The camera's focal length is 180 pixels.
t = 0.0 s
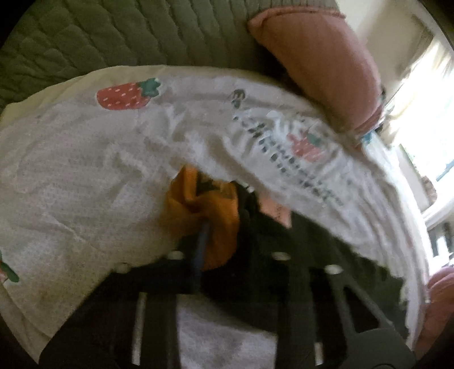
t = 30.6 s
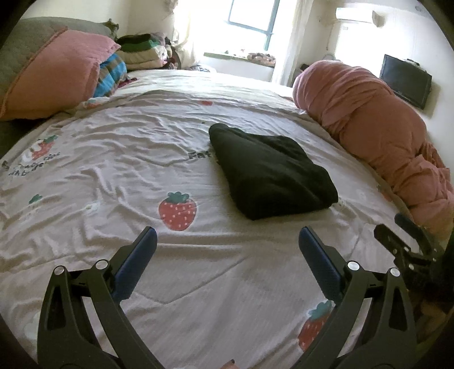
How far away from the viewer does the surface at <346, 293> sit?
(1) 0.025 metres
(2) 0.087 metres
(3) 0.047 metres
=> 3
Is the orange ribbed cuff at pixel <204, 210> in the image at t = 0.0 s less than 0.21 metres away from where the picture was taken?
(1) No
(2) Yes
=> 2
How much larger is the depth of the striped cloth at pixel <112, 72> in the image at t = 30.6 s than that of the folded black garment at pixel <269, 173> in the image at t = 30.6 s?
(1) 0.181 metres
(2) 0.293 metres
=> 2
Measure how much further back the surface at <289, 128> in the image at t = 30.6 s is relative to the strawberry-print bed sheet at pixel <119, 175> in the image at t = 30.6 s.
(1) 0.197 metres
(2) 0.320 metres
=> 2
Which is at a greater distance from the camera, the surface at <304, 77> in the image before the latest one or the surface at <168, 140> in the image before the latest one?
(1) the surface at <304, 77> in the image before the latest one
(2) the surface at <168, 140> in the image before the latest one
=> 1
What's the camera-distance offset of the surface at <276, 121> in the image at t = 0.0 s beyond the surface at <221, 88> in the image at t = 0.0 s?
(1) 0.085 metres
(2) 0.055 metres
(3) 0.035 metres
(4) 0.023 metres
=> 2
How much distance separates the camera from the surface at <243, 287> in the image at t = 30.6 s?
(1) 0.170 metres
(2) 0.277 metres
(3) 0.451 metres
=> 1
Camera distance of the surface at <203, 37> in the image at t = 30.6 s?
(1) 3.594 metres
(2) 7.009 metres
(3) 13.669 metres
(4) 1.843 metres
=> 4
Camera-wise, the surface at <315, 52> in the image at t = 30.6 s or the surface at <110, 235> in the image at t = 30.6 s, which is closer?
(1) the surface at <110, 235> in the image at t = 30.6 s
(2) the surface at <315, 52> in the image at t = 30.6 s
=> 1
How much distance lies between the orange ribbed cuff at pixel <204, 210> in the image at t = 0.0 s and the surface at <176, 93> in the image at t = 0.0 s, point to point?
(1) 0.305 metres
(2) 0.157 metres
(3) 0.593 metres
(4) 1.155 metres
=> 2
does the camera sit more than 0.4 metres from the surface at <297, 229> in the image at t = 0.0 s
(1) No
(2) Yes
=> 1
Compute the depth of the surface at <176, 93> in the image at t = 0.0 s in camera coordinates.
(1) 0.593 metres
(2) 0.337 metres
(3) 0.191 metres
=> 3
